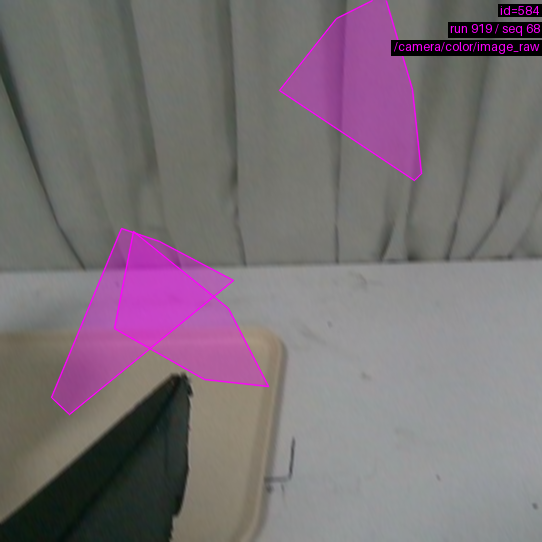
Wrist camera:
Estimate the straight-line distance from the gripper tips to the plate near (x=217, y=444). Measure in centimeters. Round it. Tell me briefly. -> About 35 cm.
